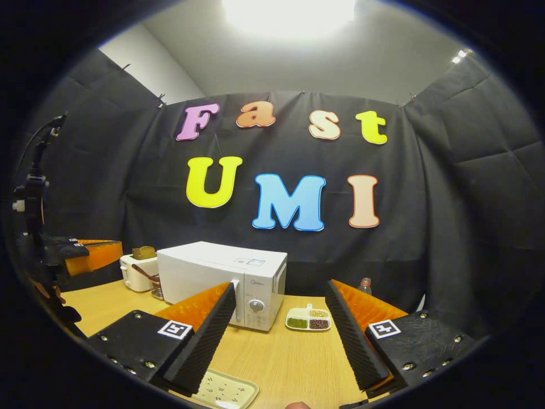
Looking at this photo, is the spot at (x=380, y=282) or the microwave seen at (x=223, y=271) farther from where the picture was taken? spot at (x=380, y=282)
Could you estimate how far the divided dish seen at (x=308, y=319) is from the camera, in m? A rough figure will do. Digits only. 0.49
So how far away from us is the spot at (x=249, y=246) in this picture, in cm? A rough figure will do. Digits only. 86
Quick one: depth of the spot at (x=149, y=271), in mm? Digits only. 564
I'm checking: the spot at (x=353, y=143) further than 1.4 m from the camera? no
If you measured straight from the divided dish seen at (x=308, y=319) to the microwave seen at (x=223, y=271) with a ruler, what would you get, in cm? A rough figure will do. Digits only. 35
